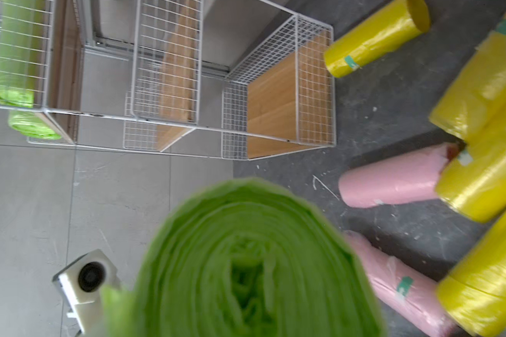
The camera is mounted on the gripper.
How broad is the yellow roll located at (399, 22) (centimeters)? 5.0 cm
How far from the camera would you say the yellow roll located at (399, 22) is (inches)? 12.0 in
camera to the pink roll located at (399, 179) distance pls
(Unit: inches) 11.7 in
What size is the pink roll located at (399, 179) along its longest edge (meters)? 0.125 m
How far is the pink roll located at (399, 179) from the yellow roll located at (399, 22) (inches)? 6.8 in
